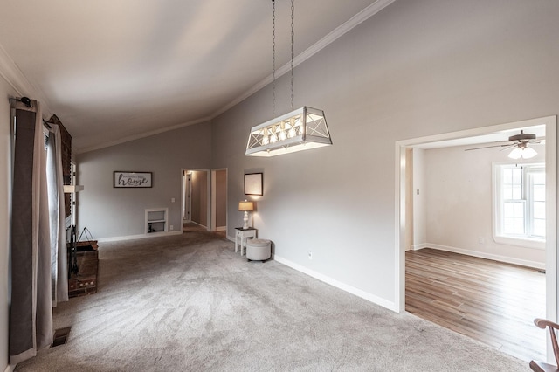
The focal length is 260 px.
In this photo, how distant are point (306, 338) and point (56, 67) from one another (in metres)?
3.38

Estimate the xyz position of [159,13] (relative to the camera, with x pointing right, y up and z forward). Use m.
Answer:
(-0.95, 1.37, 2.10)

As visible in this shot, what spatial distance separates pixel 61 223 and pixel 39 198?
959 millimetres

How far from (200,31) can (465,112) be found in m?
2.75

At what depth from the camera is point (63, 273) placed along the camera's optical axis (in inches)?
126

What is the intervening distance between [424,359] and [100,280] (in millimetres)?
4450

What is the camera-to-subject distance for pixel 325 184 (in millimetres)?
4137

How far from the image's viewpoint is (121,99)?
3.80 metres

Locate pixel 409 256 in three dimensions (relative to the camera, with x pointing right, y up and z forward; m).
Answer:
(2.83, -1.53, 5.77)

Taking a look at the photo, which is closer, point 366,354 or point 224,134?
point 366,354

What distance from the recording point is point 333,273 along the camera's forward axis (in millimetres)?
4000

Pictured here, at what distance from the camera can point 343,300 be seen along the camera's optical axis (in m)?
3.44

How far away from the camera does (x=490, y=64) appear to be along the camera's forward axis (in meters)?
2.40

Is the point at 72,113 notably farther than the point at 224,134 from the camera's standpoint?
No

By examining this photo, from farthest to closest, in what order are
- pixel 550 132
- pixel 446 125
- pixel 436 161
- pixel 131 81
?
pixel 436 161
pixel 131 81
pixel 446 125
pixel 550 132

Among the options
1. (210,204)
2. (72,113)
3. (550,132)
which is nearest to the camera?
(550,132)

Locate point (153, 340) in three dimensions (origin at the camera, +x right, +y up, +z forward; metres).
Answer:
(-1.22, -1.49, 2.55)

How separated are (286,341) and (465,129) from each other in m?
2.68

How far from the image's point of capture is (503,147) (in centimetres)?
545

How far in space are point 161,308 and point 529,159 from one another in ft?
22.9

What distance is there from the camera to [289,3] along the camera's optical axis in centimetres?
286

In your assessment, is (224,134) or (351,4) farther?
(224,134)

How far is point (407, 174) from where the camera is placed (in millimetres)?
6438
